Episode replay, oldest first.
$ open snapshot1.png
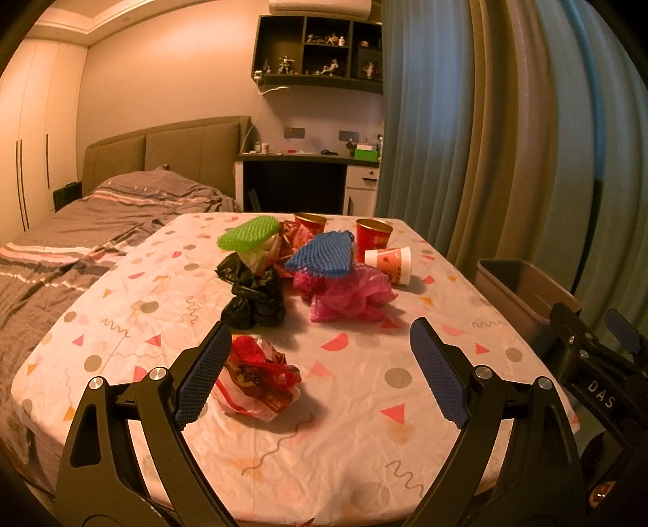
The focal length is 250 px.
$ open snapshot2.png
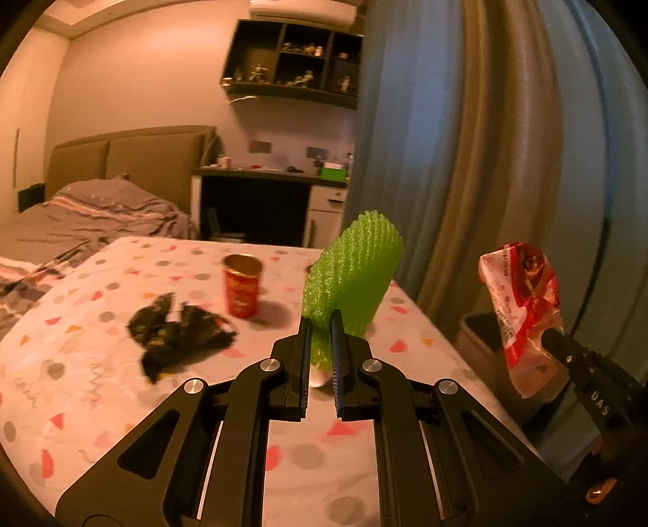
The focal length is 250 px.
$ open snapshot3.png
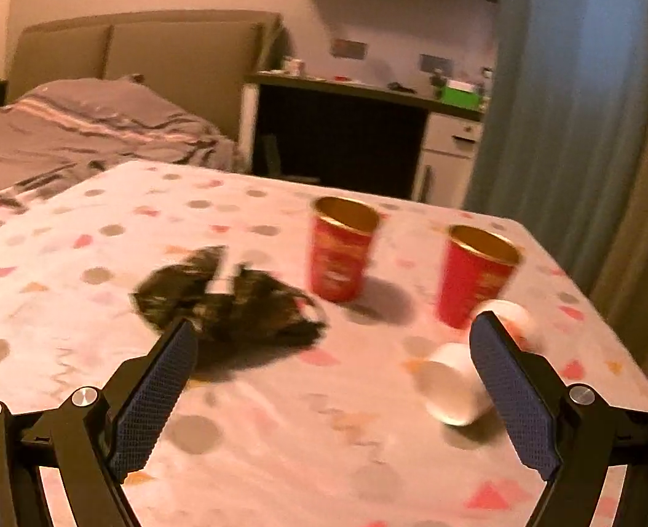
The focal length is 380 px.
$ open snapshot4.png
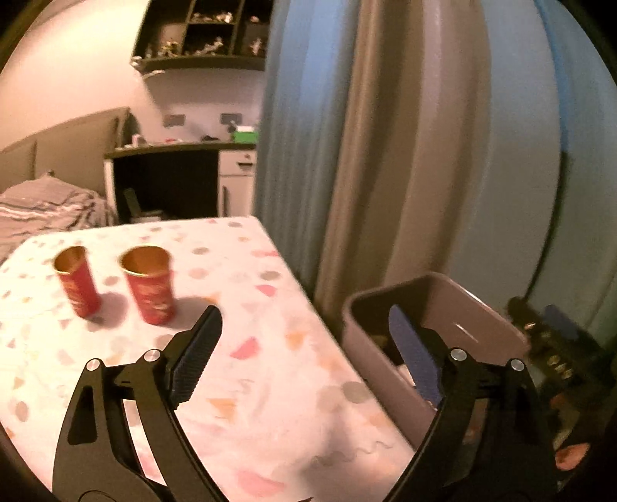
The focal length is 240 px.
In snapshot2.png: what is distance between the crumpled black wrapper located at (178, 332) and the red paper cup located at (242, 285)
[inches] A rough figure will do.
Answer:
Approx. 5 inches.
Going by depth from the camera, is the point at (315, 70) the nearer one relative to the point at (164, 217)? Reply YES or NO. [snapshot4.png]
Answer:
YES.
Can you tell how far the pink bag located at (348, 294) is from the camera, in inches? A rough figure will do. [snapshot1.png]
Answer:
Approx. 12 inches.
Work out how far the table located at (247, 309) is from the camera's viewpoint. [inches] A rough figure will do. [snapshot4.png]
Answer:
Approx. 12 inches.
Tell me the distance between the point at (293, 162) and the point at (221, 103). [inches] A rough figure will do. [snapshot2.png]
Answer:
Approx. 31 inches.
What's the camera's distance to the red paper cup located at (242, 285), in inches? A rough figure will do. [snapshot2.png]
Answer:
Approx. 13 inches.
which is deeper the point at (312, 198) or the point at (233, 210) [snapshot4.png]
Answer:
The point at (233, 210).
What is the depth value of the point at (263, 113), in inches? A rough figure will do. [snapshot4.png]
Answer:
Approx. 43 inches.
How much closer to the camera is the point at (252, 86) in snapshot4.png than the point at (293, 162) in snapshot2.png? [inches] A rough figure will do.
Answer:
14 inches.
